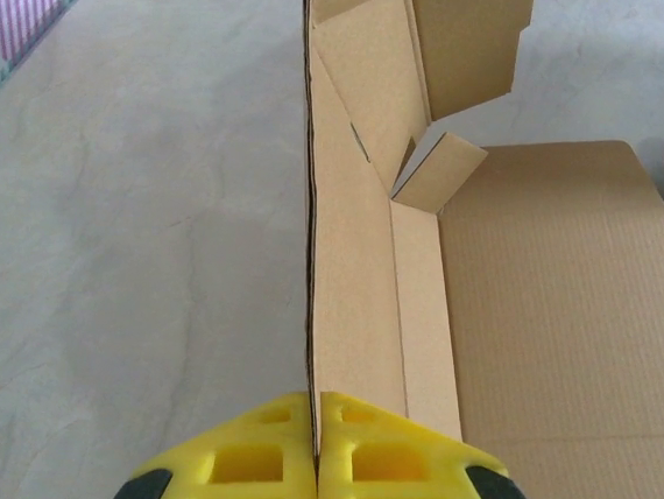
The photo places the surface at (374, 76) at a depth of one hundred eighty-two millimetres.
The photo places the surface at (147, 215) at a depth of three hundred seventy millimetres.
The photo places the surface at (348, 163) at a depth of one hundred seventy millimetres.
The photo places the surface at (562, 159) at a depth of three hundred fifteen millimetres.
The photo places the surface at (129, 287) at a depth of three hundred fifty-two millimetres.
The photo places the surface at (640, 9) at a depth of three hundred sixty-seven millimetres.
The surface at (578, 136) is at a depth of three hundred forty-two millimetres.
